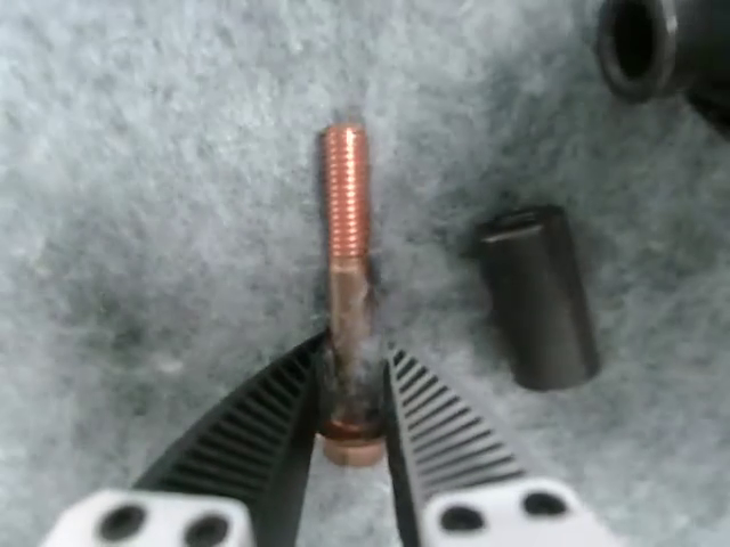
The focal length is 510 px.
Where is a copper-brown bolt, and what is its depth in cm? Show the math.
Position in the image: (350, 432)
Endpoints: (337, 124), (354, 463)
Size in pixels = √((354 - 337)² + (463 - 124)²) = 339 px
Actual size ≈ 7.8 cm
Depth = focal length · actual size / size in pixels = 510 · 7.8 / 339 = 11.7 cm
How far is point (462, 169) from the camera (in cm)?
11.6
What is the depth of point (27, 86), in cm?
12.5
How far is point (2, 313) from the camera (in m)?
0.144
